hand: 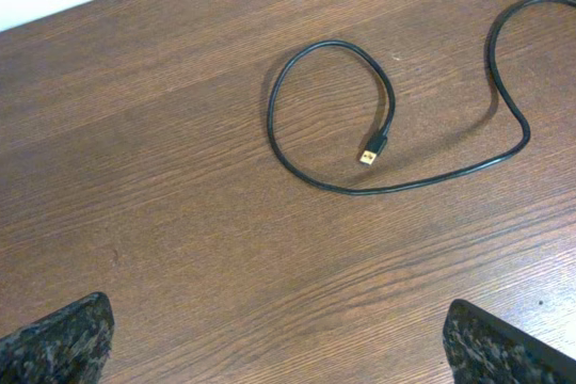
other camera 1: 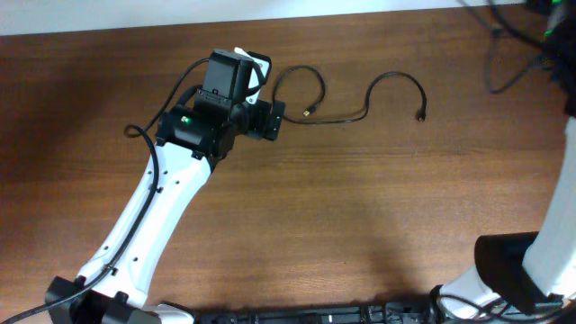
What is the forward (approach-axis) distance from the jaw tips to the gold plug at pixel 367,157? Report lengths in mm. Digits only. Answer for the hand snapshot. 245
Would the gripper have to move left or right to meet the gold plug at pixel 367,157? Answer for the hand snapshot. right
